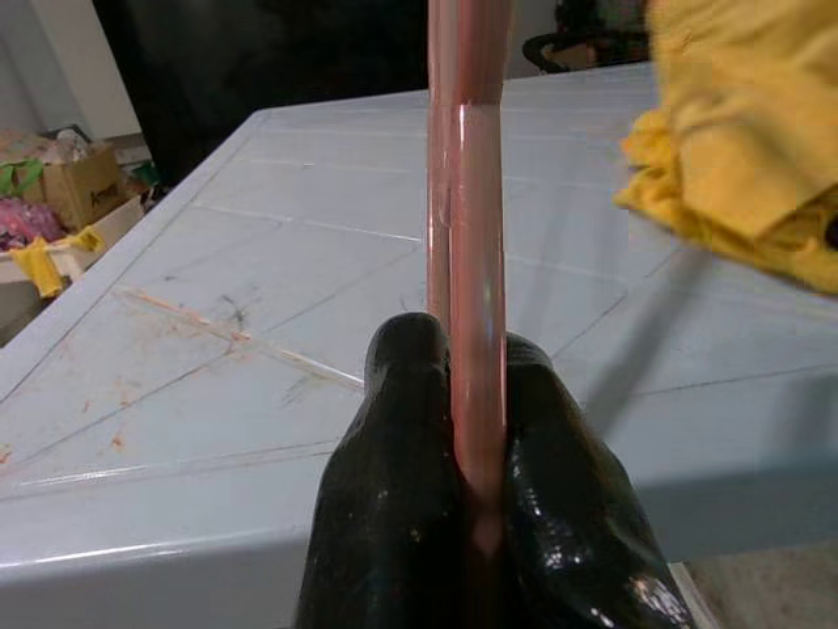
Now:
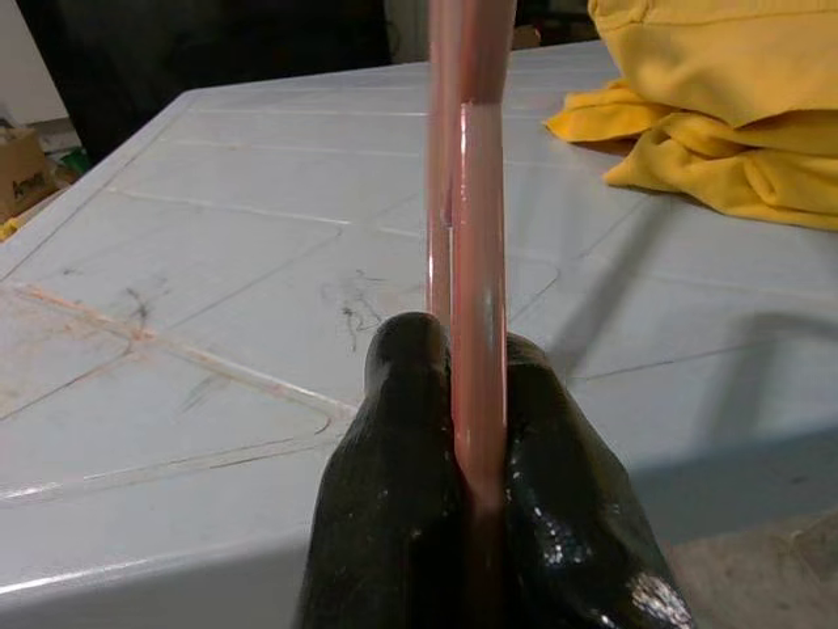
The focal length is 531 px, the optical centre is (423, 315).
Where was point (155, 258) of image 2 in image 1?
[244, 268]
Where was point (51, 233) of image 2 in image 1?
[149, 243]
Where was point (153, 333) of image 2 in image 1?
[250, 336]
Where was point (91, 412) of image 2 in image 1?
[203, 402]
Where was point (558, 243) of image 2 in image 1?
[622, 263]
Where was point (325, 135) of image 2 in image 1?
[391, 155]
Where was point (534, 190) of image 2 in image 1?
[597, 212]
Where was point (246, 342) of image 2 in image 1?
[335, 347]
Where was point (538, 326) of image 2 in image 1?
[605, 341]
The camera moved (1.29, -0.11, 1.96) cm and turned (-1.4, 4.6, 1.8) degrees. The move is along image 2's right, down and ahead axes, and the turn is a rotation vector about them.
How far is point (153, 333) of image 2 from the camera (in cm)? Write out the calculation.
Same point in image 1: (250, 336)
Lens distortion: small
Corrected for the turn = (250, 336) rotated by (1.4, -4.6, -1.8) degrees = (202, 330)
Shift in x = 202 - 153 = 49 px
Pixels from centre = 202 - 423 = -221 px
Depth = (focal length * move right - pixels from centre * move ahead) / shift = (531 * 1.29 - (-221) * 1.96) / 49 = (684.99 - (-433.16)) / 49 = 1118.15 / 49 = 22.8 cm
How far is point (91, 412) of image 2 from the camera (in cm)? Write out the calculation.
Same point in image 1: (203, 402)
Lens distortion: small
Corrected for the turn = (203, 402) rotated by (1.4, -4.6, -1.8) degrees = (155, 399)
Shift in x = 155 - 91 = 64 px
Pixels from centre = 155 - 423 = -268 px
Depth = (focal length * move right - pixels from centre * move ahead) / shift = (531 * 1.29 - (-268) * 1.96) / 64 = (684.99 - (-525.28)) / 64 = 1210.27 / 64 = 18.9 cm
